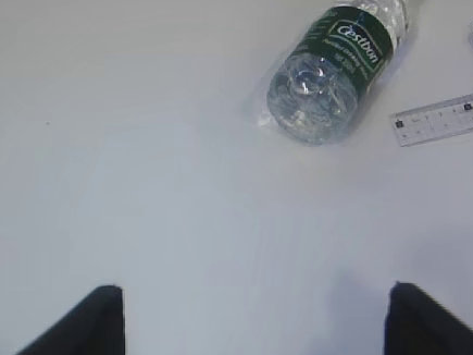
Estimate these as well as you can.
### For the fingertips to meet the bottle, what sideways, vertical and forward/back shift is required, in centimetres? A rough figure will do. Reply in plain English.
6 cm right, 2 cm up and 26 cm forward.

